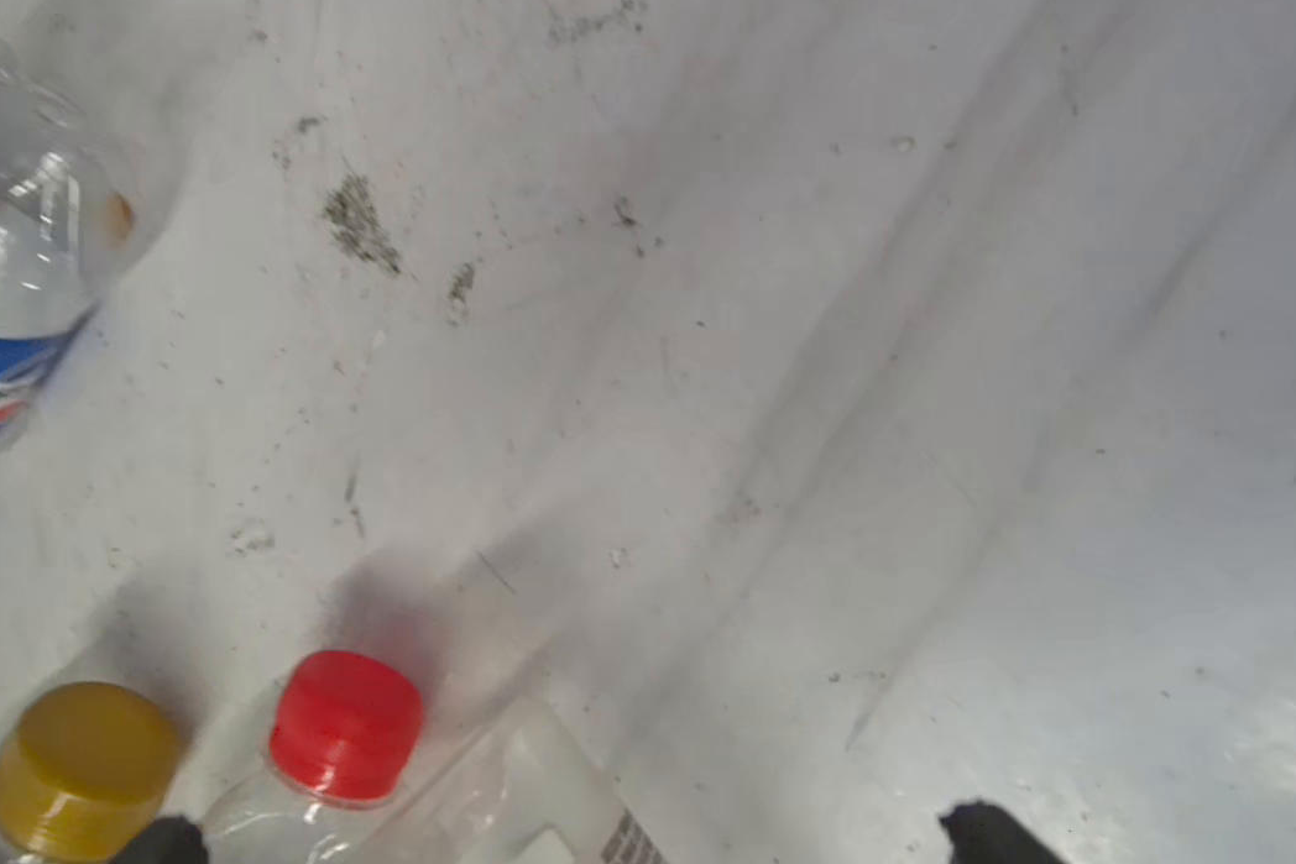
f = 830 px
the red cap width (real)	1.2 inches
